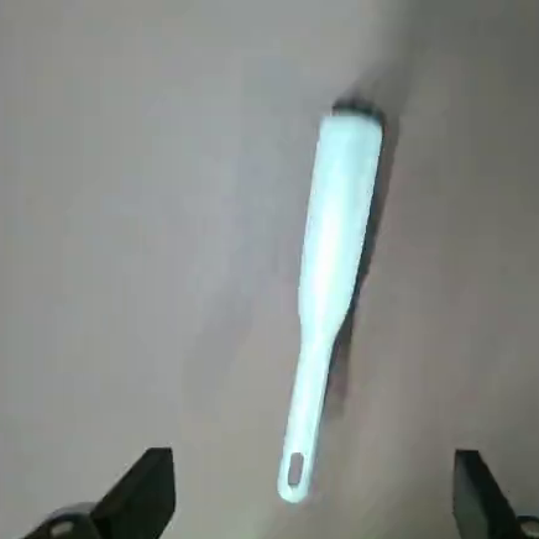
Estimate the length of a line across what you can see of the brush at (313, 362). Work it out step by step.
True size ≈ 27.8 cm
Edge pixels: (291, 503), (354, 112)
Apparent size = √((354 − 291)² + (503 − 112)²) = 396 px
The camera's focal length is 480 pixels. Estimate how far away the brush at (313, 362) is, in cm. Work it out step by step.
Depth = focal length × true size ÷ apparent size = 480 × 27.8 ÷ 396 = 33.7 cm
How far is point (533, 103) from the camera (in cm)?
31.5
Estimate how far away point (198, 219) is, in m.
0.361
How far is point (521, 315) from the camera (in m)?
0.378
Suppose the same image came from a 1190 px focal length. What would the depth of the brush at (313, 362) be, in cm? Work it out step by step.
Depth = focal length × true size ÷ apparent size = 1190 × 27.8 ÷ 396 = 83.5 cm
